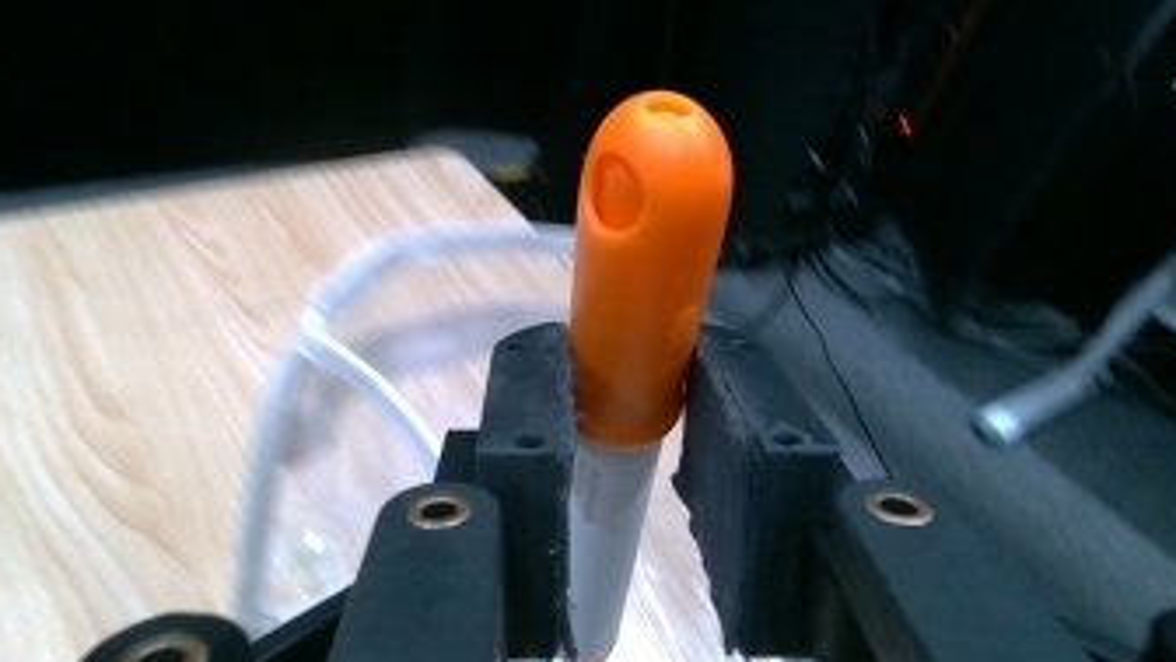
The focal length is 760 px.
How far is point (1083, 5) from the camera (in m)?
1.477
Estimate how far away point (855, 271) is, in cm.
199.6
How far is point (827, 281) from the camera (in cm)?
193.8
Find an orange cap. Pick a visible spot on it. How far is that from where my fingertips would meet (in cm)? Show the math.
Where the fingertips would meet: at (622, 377), depth ≈ 11.2 cm
Orange cap: at (659, 166), depth ≈ 8.2 cm
Ahead = object depth - fingertip depth = 8.2 - 11.2 = -3.0 cm
Right of the fingertips ≈ 0.2 cm
Down from the fingertips ≈ -2.5 cm
Straight-line distance = √(ahead² + right² + down²) = √((-3.0)² + 0.2² + (-2.5)²) = 3.9 cm
